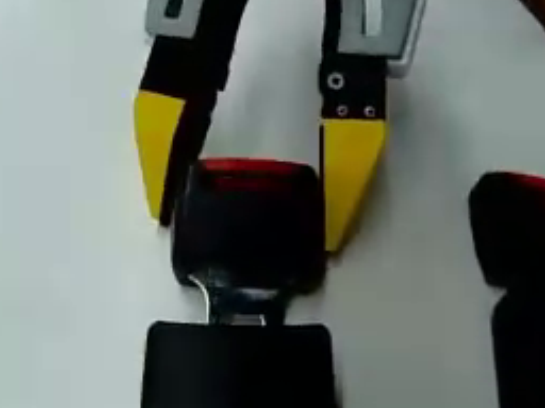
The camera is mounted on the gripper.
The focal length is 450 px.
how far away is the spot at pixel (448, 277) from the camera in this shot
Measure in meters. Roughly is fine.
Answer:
0.16
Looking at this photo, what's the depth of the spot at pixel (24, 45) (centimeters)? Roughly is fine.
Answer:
27
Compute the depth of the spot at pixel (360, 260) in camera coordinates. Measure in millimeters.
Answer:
167
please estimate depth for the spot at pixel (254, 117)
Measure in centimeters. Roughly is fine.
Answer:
22
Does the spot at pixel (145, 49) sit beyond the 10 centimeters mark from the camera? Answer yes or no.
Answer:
yes
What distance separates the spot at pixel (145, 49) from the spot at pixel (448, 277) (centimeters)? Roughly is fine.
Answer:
21
